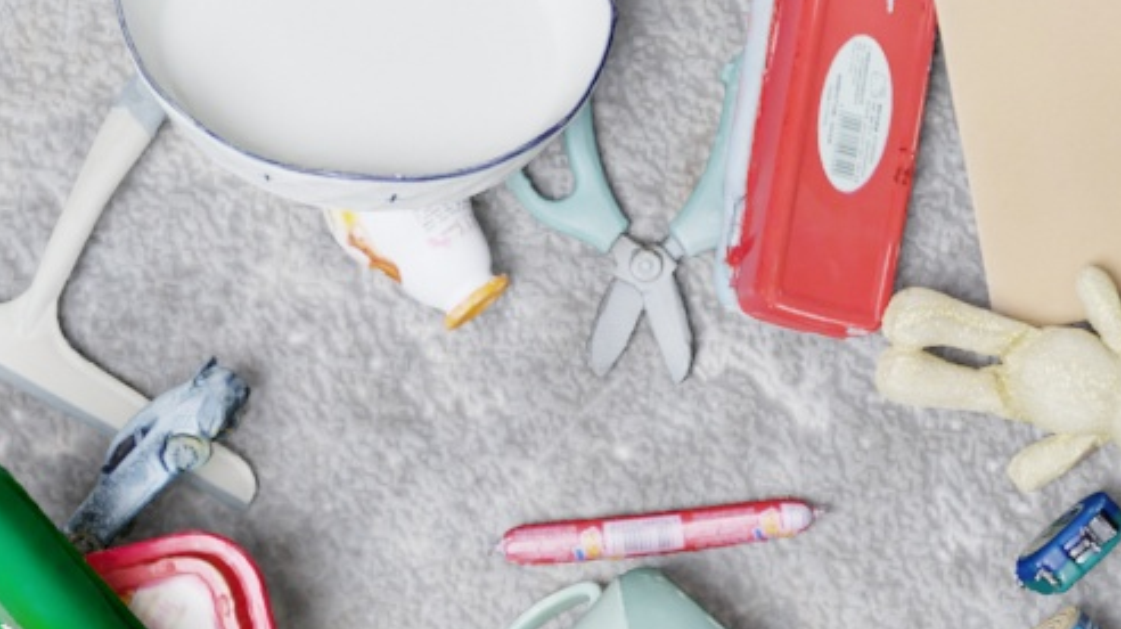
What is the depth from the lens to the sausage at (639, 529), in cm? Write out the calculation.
Edges: (499, 551), (815, 518)
Real size across the line of sight ≈ 14.3 cm
Size in the image = sqrt((815 - 499)^2 + (551 - 518)^2) = 318 px
Focal length ≈ 2090 px
Depth = focal length * real size / size in the image = 2090 * 14.3 / 318 = 94.0 cm
